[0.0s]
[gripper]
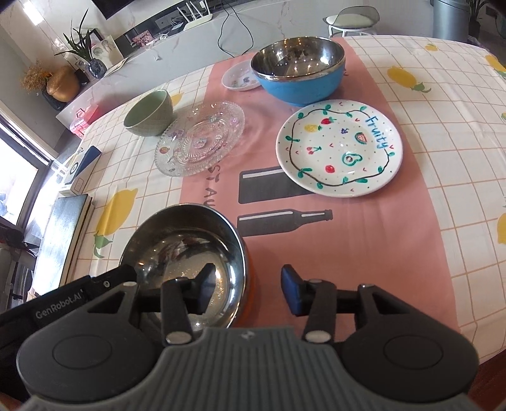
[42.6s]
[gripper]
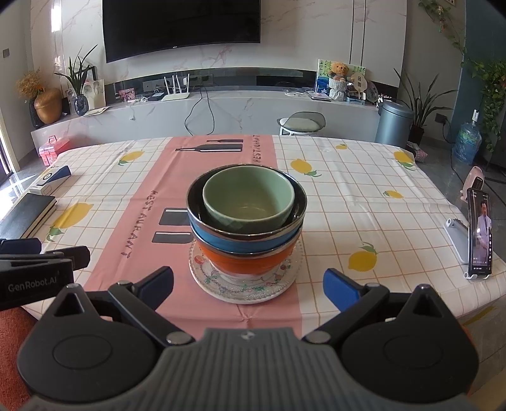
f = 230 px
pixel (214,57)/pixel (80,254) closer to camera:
pixel (80,254)
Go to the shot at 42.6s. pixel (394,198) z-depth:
41.7 centimeters
